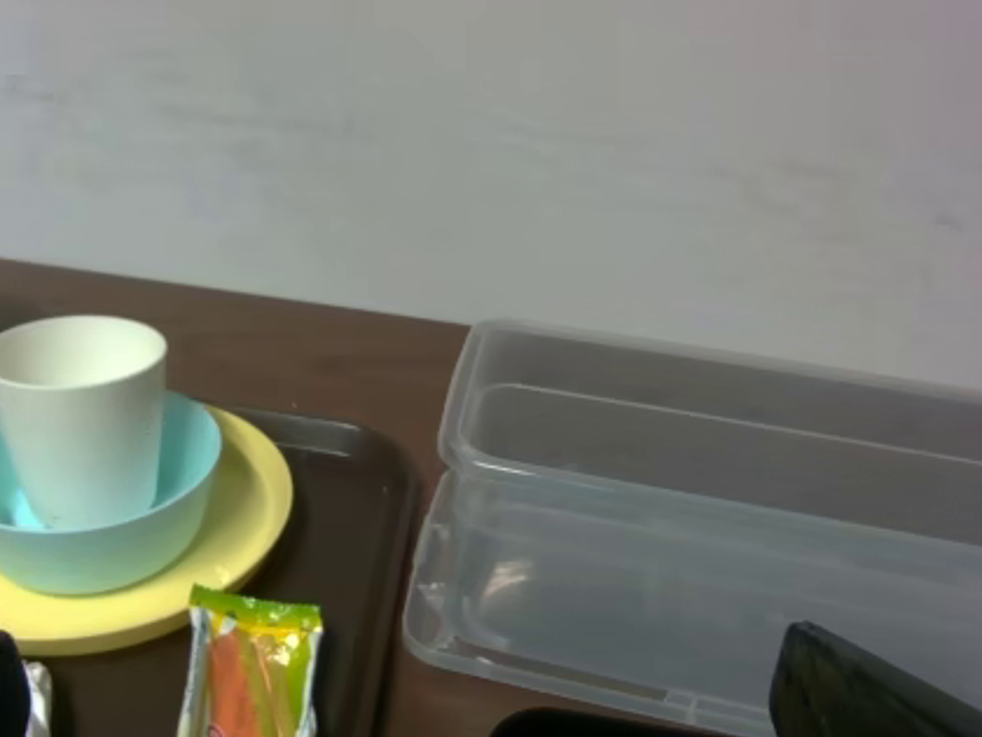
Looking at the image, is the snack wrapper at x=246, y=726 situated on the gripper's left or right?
left

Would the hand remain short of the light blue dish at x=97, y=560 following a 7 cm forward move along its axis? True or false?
True

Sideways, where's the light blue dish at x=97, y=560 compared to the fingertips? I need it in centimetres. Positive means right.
-11.5

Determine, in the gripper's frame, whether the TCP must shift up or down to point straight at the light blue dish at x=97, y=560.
down

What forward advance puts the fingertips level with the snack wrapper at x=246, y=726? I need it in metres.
0.118

